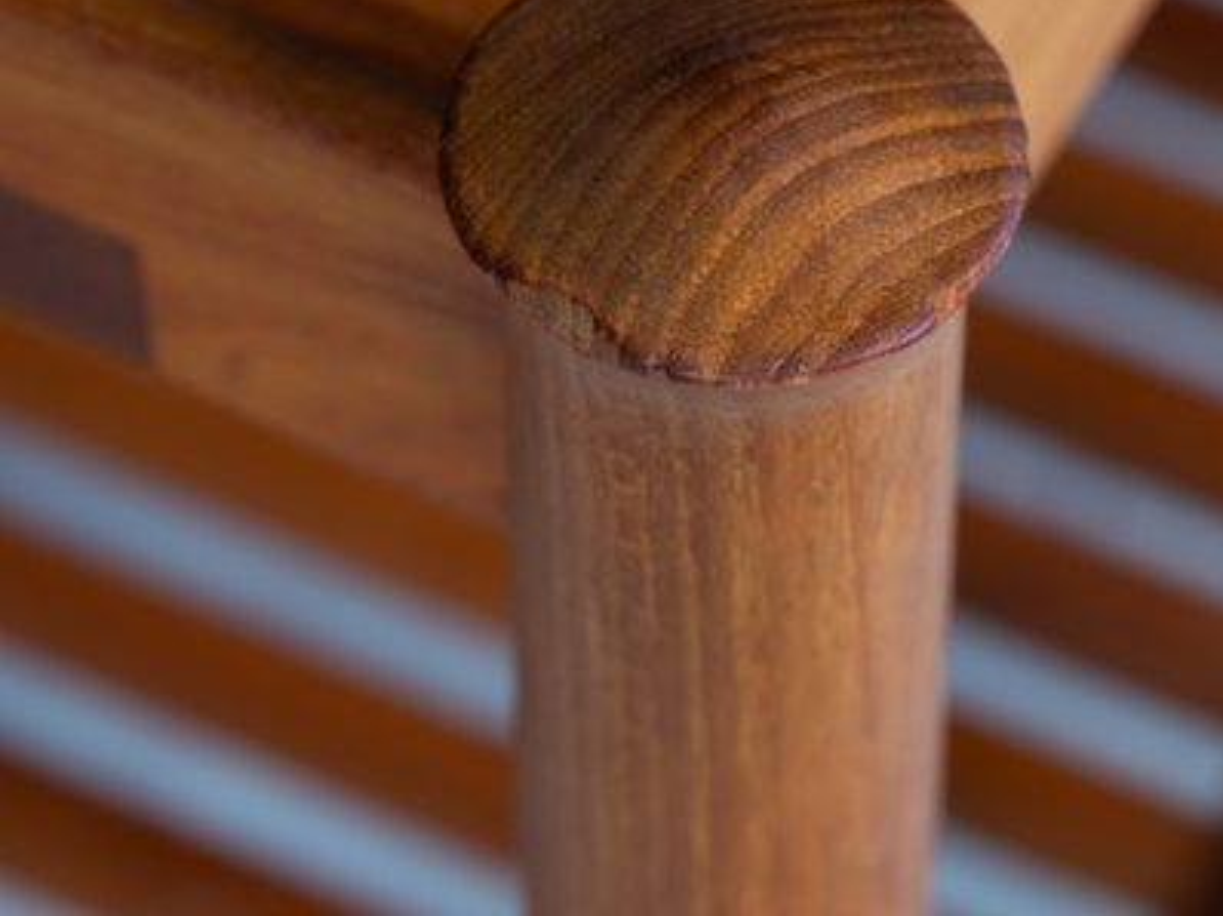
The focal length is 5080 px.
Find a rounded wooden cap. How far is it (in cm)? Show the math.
Position in the image: (732, 158)
Edge pixels: (444, 146), (1021, 164)
Size in pixels = sqrt((1021 - 444)^2 + (164 - 146)^2) = 577 px
Actual size: about 4.4 cm
Distance from the camera = focal length * actual size / size in pixels = 5080 * 4.4 / 577 = 38.7 cm
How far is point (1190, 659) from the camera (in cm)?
57.5
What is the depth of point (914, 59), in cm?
39.3
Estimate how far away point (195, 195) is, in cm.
45.0
